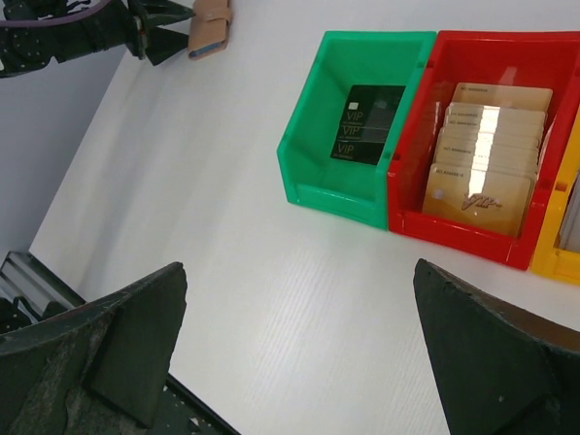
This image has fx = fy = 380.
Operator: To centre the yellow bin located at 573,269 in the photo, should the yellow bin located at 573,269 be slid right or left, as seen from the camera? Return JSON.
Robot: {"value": "left"}
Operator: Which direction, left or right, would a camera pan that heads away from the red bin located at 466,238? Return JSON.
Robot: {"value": "left"}
